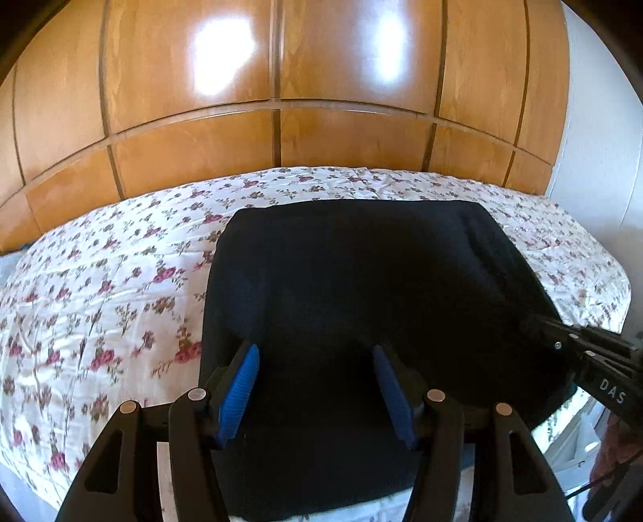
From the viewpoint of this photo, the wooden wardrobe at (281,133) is 17.7 in away.
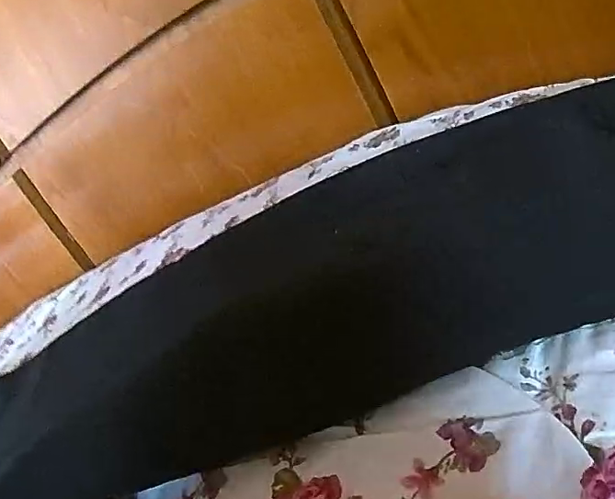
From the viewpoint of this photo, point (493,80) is 15.0 in away.
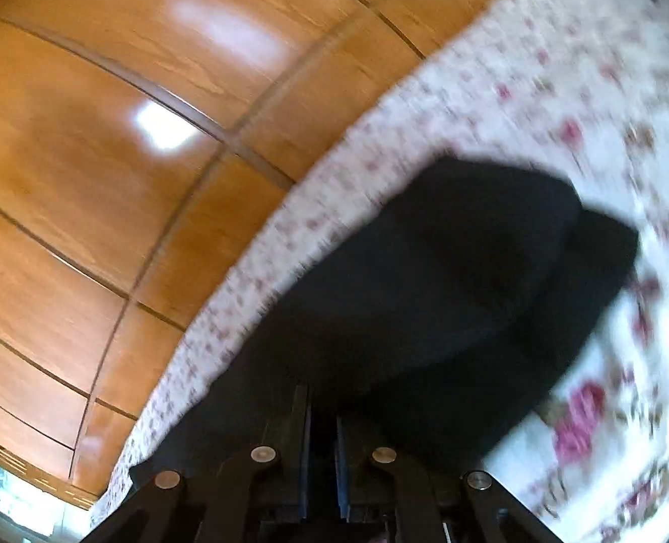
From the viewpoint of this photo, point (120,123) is 16.2 in away.
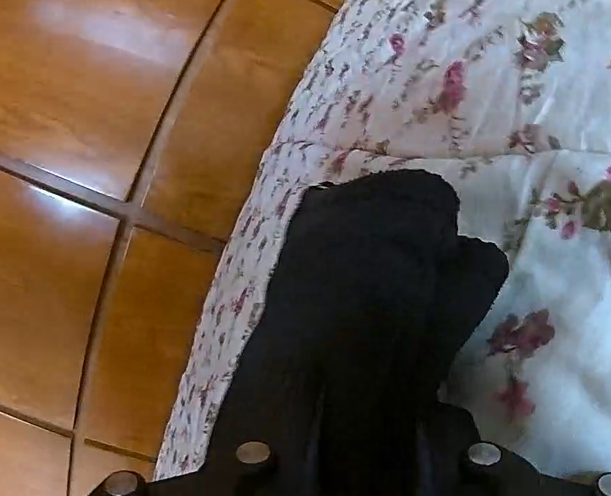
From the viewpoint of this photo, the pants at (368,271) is 4.1 in away.
